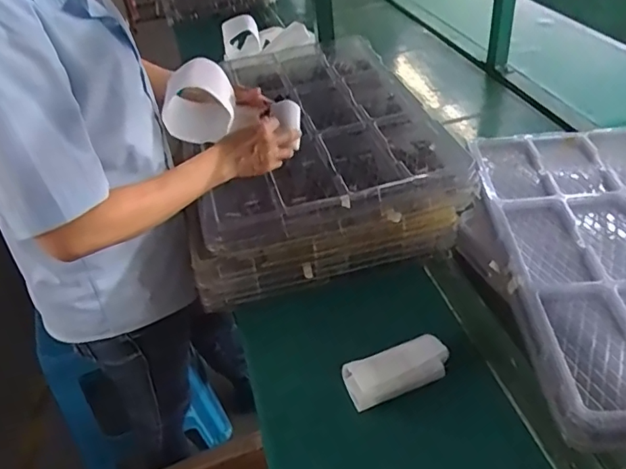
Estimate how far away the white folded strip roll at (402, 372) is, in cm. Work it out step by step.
Endpoints: (347, 391), (448, 349)
Actual size ~ 13.8 cm
Size in the image = sqrt((448 - 347)**2 + (391 - 349)**2) = 109 px
Focal length ~ 520 px
Distance from the camera = focal length * actual size / size in the image = 520 * 13.8 / 109 = 65.8 cm
